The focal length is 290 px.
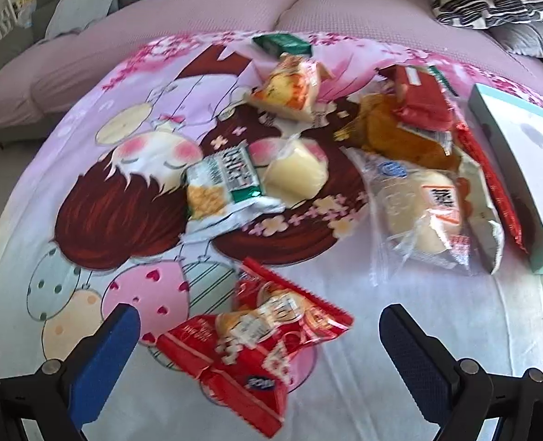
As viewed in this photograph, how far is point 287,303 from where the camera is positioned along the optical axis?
0.443 feet

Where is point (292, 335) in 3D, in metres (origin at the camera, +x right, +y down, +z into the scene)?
(0.011, 0.058, 0.134)

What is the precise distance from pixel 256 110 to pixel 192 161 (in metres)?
0.09

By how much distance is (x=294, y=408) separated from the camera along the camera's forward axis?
0.13 m

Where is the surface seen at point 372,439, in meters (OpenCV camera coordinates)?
(0.060, 0.125, 0.119)

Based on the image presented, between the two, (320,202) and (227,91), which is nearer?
(320,202)

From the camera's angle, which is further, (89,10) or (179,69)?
(89,10)

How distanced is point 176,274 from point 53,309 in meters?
0.10

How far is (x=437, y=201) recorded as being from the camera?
15.2 centimetres

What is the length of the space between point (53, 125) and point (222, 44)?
0.75 m

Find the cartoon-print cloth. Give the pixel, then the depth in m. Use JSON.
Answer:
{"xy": [120, 208], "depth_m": 0.210}

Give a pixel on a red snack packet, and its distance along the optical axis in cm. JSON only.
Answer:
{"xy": [259, 342], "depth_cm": 11.9}

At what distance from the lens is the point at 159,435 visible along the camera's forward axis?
12.4cm

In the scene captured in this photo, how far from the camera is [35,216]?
0.21 metres

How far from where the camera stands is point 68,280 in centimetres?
17.0

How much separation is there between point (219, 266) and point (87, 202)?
0.14 m

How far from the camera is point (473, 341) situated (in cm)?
14.2

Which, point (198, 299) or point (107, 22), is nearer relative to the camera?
point (198, 299)

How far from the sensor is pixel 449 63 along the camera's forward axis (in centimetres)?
33.0
